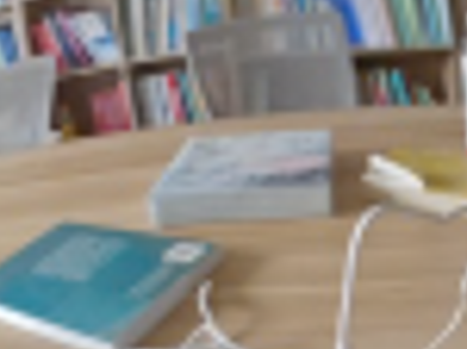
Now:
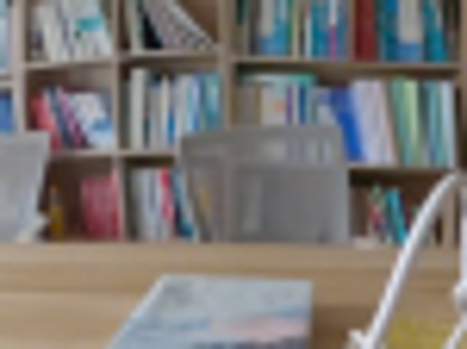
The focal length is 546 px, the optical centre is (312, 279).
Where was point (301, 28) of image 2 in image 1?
out of view
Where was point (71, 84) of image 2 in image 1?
[70, 6]
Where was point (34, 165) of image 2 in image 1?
[42, 86]
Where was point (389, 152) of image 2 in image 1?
[388, 35]
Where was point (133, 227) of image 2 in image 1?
[145, 134]
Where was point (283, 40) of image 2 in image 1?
out of view
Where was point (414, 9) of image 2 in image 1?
out of view
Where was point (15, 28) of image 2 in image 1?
out of view
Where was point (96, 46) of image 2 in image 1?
out of view
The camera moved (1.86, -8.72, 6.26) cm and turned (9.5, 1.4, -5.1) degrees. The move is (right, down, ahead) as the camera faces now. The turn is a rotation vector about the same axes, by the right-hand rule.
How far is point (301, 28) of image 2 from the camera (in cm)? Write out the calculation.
Same point in image 1: out of view, so can't triangulate
Estimated depth ≈ 169.6 cm
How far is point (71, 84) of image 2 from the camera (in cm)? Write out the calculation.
Same point in image 1: (70, 6)
Lens distortion: too large to triangulate
Estimated depth ≈ 181.7 cm
